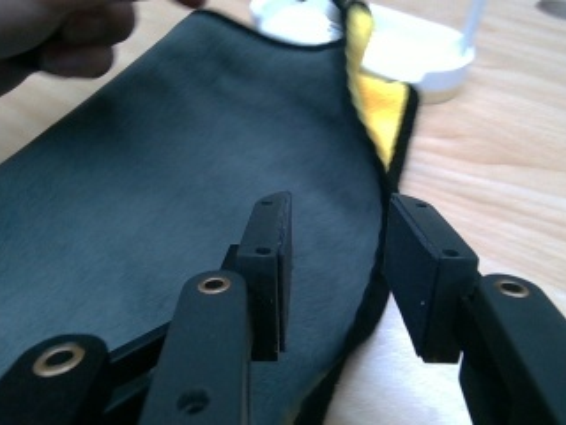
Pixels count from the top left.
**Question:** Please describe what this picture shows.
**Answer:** The picture shows a robotic gripper positioned around the edge of a dark fabric item with a yellow reverse side on a light wooden surface, with part of a person's hand and a white object in the background.

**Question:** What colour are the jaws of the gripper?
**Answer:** The jaws of the gripper are black.

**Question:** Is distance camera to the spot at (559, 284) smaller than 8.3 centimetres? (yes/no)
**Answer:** No.

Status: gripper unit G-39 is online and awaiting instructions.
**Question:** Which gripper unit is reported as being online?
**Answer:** The gripper unit reported as online is G-39.

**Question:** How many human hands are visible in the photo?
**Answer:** One hand.

